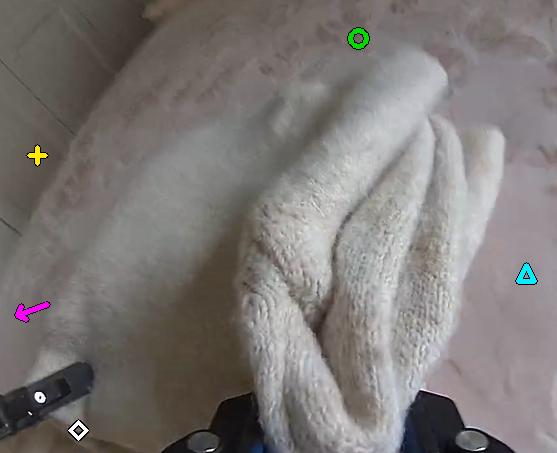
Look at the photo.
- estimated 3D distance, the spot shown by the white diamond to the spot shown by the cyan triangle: 292 mm
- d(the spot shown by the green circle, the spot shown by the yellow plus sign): 1135 mm
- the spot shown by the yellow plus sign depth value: 1162 mm
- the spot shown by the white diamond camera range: 217 mm
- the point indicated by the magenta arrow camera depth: 506 mm
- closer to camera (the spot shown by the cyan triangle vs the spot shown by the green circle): The spot shown by the cyan triangle
